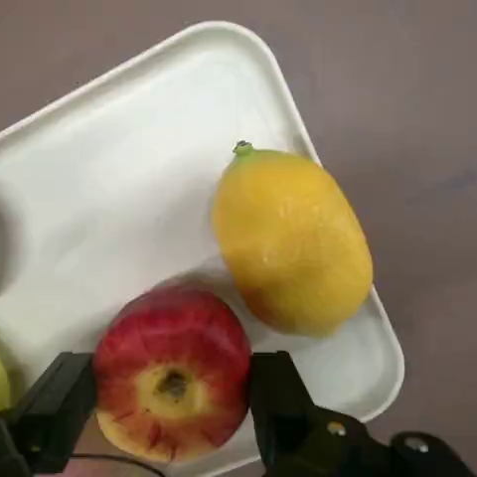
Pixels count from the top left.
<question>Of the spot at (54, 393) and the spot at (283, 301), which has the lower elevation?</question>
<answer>spot at (283, 301)</answer>
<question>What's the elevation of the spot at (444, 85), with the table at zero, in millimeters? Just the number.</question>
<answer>0</answer>
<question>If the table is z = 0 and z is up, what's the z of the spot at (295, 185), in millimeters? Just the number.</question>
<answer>55</answer>
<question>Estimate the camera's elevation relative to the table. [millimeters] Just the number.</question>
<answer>205</answer>
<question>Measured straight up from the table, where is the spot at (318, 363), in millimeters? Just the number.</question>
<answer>0</answer>
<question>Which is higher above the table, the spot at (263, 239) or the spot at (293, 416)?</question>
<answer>spot at (293, 416)</answer>
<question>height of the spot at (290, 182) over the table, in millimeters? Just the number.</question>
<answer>54</answer>
